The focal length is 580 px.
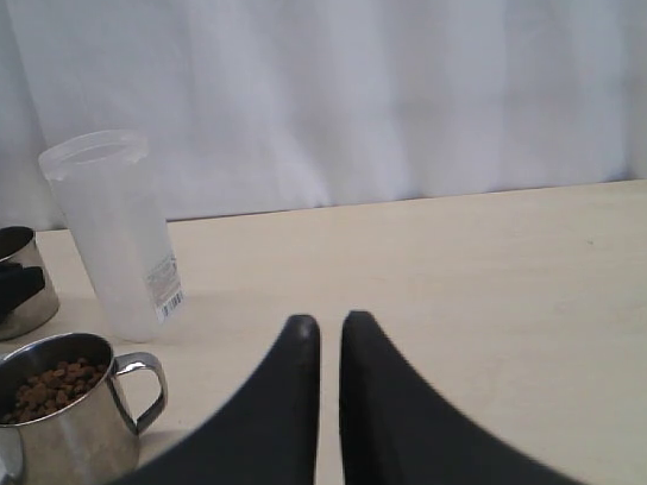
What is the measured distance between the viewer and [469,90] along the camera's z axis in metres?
0.67

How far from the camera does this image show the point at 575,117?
2.239ft

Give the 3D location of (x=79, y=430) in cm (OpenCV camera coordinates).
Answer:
(-14.8, 11.4, 35.7)

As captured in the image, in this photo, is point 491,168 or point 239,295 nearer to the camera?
point 239,295

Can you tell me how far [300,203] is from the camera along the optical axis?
2.445 ft

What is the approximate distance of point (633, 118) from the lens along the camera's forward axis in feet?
2.24

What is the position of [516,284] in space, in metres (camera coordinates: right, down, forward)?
(0.181, 0.039, 0.559)

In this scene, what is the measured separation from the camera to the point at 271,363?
94 mm

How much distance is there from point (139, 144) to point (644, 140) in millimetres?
571

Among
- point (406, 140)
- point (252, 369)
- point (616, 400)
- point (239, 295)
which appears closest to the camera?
point (616, 400)

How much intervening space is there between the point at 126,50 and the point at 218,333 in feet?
1.12

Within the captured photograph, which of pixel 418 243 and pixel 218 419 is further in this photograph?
pixel 418 243

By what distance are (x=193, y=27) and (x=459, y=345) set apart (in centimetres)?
43.3

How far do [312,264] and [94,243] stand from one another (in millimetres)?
231

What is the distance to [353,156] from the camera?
71.0 centimetres

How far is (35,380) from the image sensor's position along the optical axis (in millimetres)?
401

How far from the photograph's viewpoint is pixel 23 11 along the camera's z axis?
627mm

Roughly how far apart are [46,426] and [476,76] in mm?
543

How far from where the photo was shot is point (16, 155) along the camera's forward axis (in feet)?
2.35

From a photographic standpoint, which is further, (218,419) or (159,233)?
(159,233)

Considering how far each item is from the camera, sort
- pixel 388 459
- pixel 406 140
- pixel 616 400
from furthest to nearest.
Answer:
pixel 406 140, pixel 616 400, pixel 388 459

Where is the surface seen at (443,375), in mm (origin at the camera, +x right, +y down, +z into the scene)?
(92, 102, 461)

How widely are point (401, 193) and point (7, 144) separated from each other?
1.597 feet
